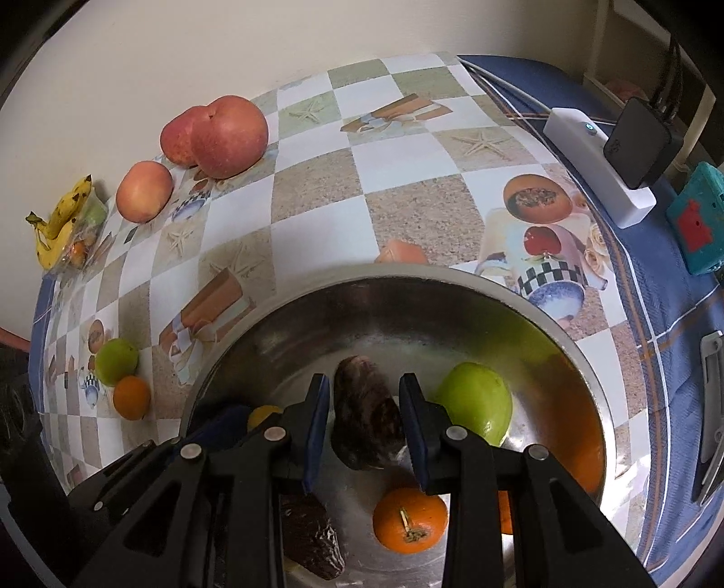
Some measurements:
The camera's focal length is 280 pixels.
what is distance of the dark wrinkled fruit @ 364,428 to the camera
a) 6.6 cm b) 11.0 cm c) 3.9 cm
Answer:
b
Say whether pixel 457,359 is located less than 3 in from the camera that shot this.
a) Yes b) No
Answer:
b
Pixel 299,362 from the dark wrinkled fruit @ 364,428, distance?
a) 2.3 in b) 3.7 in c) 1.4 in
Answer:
a
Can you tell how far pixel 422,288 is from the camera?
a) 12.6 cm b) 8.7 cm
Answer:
a
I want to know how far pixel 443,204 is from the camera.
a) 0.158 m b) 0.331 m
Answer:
a
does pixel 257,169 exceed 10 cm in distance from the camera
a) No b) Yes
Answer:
b
